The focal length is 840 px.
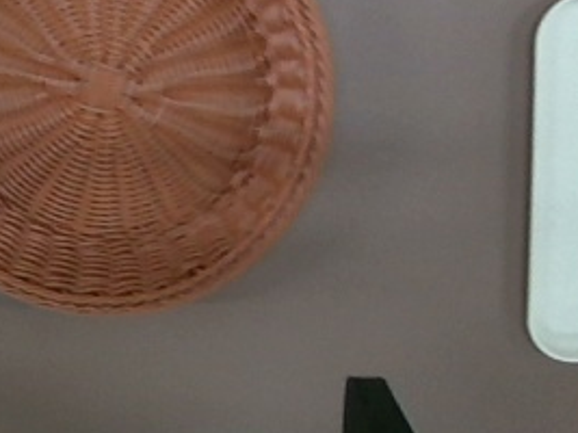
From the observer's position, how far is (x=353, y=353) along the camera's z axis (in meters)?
0.649

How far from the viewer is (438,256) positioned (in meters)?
0.635

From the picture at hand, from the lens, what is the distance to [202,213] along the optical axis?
586 millimetres

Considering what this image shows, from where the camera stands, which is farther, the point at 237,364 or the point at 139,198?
the point at 237,364

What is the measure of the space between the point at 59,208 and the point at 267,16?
198mm

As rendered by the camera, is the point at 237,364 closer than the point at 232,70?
No

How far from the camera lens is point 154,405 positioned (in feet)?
2.109

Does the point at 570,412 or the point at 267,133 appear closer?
the point at 267,133

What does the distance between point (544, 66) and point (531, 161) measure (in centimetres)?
6.8

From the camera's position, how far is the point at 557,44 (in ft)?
1.964

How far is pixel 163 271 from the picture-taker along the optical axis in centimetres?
57.4

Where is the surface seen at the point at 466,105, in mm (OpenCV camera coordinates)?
(122, -79, 607)

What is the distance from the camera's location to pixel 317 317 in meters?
0.637

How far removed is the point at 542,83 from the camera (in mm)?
606

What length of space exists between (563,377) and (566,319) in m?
0.046

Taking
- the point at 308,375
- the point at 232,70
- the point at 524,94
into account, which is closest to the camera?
the point at 232,70

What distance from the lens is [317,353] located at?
2.117ft

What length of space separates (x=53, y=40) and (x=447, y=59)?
0.894ft

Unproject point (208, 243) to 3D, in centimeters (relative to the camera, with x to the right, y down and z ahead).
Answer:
(-5.6, 1.8, 57.5)

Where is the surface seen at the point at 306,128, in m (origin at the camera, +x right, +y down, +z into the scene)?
(0.010, -0.057, 0.542)

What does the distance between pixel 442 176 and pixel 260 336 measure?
17.6 centimetres

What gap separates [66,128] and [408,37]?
0.804 ft

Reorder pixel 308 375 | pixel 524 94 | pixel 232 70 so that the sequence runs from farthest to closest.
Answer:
1. pixel 308 375
2. pixel 524 94
3. pixel 232 70
